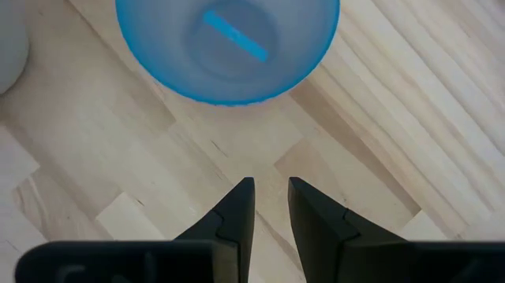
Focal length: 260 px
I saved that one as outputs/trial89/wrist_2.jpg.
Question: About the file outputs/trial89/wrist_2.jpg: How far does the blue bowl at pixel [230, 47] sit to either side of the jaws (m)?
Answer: 0.032 meters to the left

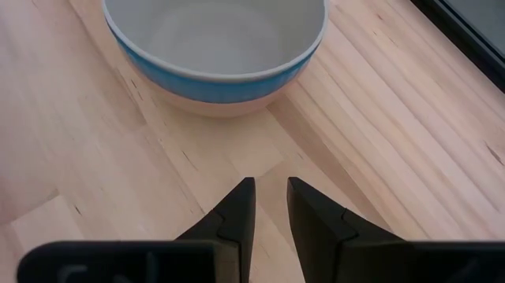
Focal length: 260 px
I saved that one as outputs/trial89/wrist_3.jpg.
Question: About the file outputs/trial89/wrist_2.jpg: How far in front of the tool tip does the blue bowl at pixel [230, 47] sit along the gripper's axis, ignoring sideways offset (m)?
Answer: 0.183 meters

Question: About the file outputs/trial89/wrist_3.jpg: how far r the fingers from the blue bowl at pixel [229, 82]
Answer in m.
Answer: 0.093 meters

